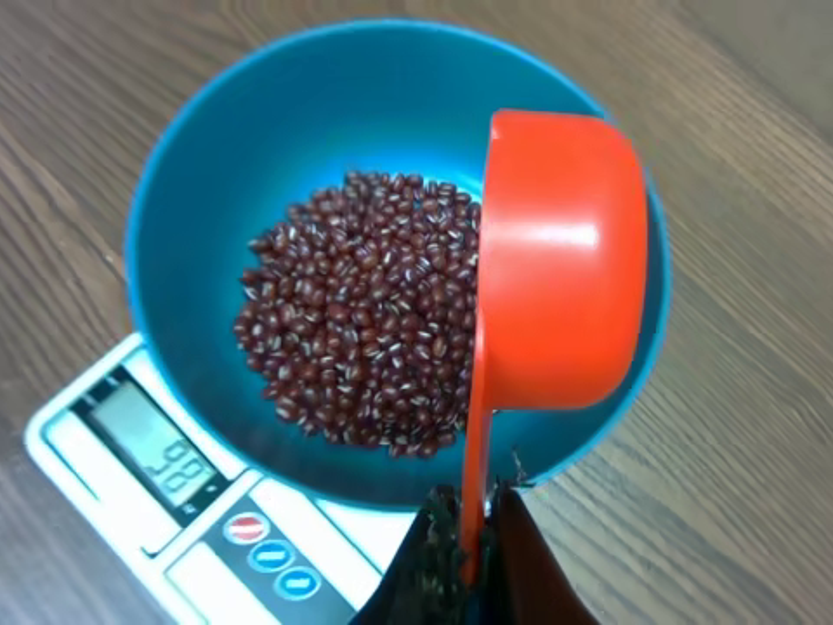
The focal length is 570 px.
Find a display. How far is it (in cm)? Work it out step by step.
Position in the image: (151, 441)
Endpoints: (109, 396), (195, 490)
Apparent size = √((195 - 109)² + (490 - 396)²) = 127 px
True size ≈ 5.1 cm
Distance from the camera = focal length · true size / apparent size = 570 · 5.1 / 127 = 22.9 cm
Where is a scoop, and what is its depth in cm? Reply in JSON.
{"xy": [564, 198], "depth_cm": 9.5}
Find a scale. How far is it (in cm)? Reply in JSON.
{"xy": [243, 552], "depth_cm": 21.2}
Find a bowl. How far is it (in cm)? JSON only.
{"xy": [375, 94], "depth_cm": 22.0}
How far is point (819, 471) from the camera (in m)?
0.286
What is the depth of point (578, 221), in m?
0.093
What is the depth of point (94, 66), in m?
0.285
